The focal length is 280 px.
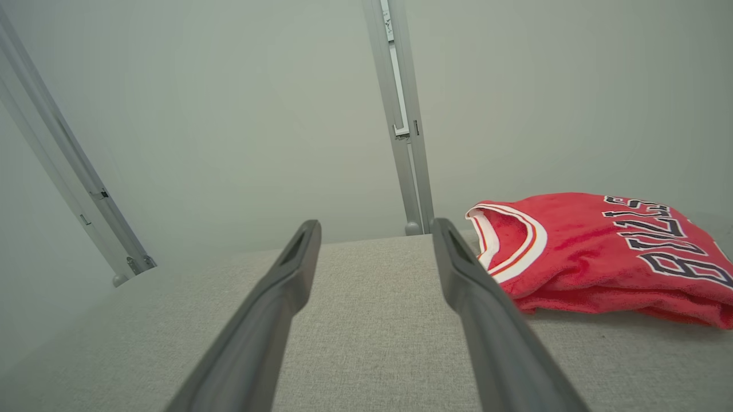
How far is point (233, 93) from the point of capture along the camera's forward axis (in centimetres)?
69.2

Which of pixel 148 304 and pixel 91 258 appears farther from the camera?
pixel 91 258

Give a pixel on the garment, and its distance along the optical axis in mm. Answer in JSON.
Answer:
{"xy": [601, 257], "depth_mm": 241}

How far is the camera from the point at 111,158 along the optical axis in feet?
2.75

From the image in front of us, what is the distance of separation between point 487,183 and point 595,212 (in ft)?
1.25

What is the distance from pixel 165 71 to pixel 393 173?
62.9cm

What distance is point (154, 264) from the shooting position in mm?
1004

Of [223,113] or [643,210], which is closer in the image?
[643,210]

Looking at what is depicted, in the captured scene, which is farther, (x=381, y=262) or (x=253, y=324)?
(x=381, y=262)

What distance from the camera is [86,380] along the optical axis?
32.0 cm

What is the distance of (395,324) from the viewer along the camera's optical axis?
29.4 cm

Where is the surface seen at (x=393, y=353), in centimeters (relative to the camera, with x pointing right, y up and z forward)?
(2.3, -14.0, 26.4)

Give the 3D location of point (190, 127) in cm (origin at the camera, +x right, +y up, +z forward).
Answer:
(-47.8, 20.6, 75.2)

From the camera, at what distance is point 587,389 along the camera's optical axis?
201mm

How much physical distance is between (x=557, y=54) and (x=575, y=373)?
56.9 centimetres

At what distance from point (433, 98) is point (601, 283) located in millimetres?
489

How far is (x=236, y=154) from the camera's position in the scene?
0.76m

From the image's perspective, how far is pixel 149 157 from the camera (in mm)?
816
